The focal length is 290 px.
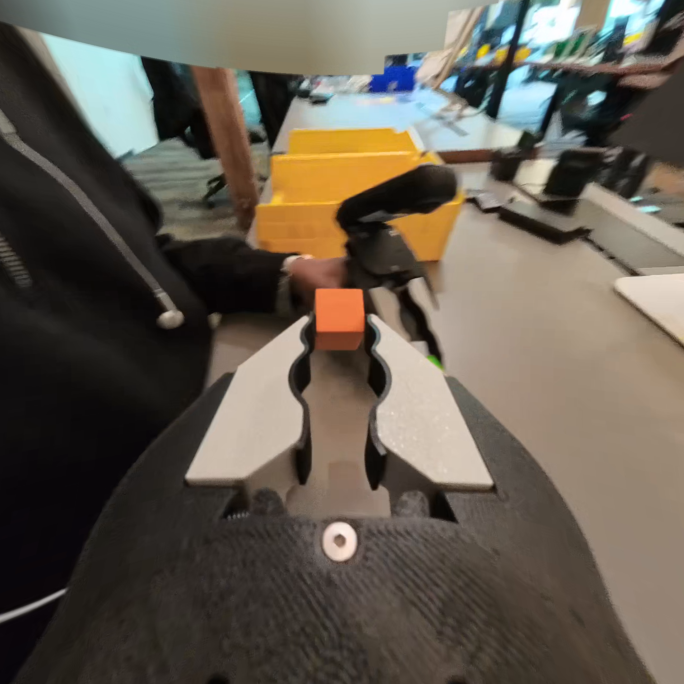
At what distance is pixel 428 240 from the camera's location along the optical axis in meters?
0.43

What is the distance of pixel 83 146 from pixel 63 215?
0.312 ft

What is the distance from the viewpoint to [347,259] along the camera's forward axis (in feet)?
0.86

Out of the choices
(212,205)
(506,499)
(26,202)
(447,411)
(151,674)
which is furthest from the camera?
(212,205)

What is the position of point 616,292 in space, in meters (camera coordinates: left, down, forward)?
(-0.374, -0.068, 0.394)

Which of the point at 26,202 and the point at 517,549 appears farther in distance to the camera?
the point at 26,202

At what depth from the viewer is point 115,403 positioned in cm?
20.5

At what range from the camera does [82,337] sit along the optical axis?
20.1 cm

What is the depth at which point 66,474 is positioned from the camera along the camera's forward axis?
6.98 inches

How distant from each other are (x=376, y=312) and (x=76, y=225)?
0.24 m

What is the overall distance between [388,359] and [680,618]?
0.26 meters

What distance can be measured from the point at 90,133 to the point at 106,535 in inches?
14.21

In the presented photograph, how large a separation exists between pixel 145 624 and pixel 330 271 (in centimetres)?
29.3

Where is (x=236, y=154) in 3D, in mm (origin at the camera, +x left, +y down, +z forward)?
(642, -1150, 1757)

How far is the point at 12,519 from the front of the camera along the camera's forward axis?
154 millimetres

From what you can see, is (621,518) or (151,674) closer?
(151,674)

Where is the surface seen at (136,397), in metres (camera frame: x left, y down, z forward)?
(0.158, 0.042, 0.222)

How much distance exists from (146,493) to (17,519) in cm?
17.7

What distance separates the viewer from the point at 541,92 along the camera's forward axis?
4964 mm

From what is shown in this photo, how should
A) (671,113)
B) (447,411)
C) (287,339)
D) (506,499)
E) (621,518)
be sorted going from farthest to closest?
(671,113), (621,518), (287,339), (447,411), (506,499)

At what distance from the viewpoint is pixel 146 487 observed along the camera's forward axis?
0.06 meters

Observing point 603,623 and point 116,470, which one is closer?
point 603,623

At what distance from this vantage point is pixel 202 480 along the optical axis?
6.3 centimetres
